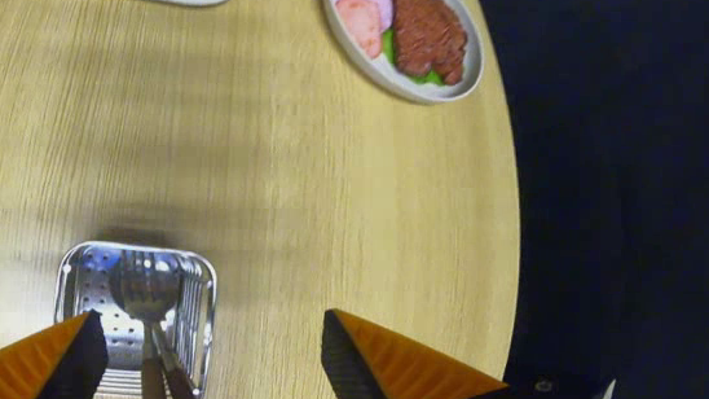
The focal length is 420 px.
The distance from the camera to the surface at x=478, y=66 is 41 centimeters.
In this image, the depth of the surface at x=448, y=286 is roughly 39 centimeters.
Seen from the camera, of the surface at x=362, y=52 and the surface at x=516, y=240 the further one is the surface at x=516, y=240.
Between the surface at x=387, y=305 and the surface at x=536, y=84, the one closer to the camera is the surface at x=387, y=305.
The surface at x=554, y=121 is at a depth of 65 centimeters.
